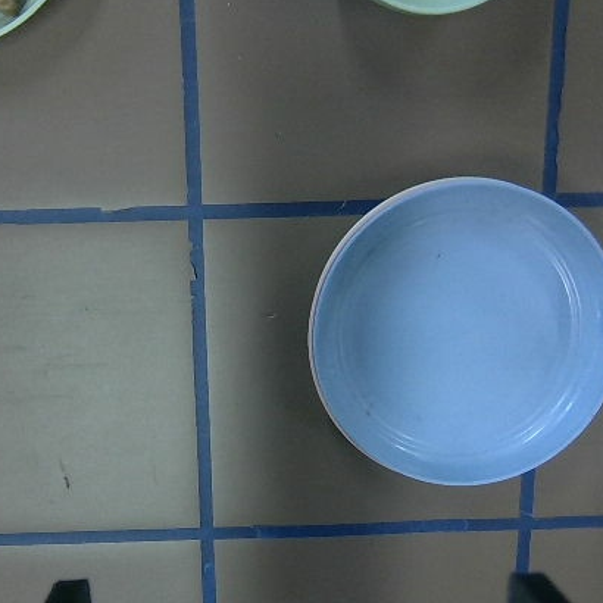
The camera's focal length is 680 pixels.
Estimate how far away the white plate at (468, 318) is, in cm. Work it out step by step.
Actual span ≈ 20.8 cm
Edges: (418, 478), (510, 183)
Span in pixels = √((510 - 418)² + (478 - 183)²) = 309 px
Distance from the camera = focal length × actual span / span in pixels = 680 × 20.8 / 309 = 45.8 cm
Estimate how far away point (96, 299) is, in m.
0.483
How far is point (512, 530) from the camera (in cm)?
52.4
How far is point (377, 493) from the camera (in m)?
0.517
